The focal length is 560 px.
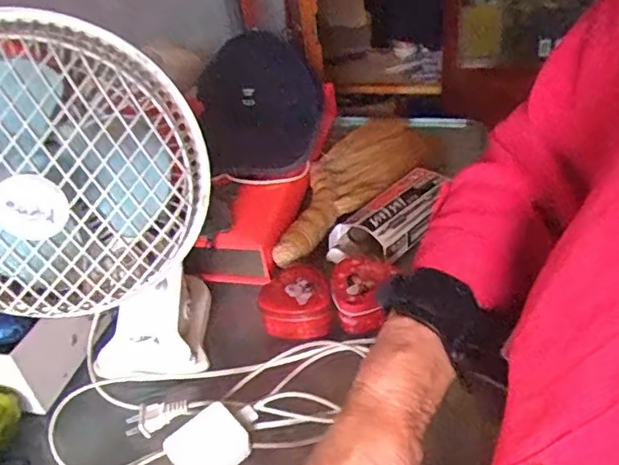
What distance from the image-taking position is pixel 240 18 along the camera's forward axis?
1257 millimetres

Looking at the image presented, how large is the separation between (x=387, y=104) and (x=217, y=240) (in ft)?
3.337

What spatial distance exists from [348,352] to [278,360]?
66 millimetres

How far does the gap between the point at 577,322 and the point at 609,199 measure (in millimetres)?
45

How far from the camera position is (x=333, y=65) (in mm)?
1466

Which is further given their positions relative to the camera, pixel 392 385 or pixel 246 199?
pixel 246 199

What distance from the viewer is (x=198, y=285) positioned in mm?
596

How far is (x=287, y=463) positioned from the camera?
0.452m

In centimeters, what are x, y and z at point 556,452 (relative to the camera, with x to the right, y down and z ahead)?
(8.3, 7.3, 18.8)

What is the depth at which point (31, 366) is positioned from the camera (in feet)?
1.706

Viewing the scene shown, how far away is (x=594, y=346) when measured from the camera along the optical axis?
0.604 ft

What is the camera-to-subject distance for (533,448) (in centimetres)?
19.9

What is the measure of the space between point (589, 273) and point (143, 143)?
0.265m

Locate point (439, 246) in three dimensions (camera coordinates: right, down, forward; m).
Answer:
(0.078, 0.009, 0.338)

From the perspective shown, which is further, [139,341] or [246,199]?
[246,199]

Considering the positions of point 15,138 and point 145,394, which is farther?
point 145,394

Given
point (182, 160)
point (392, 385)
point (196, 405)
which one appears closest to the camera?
point (392, 385)

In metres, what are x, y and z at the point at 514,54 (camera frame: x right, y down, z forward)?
(0.489, -0.423, 1.344)

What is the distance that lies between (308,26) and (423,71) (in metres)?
0.518

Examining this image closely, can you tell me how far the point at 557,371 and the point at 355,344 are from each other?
1.114ft

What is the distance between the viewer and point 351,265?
56.8 cm

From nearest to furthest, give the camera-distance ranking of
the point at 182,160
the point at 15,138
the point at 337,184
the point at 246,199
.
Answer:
the point at 15,138
the point at 182,160
the point at 246,199
the point at 337,184

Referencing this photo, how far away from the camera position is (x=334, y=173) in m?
0.748
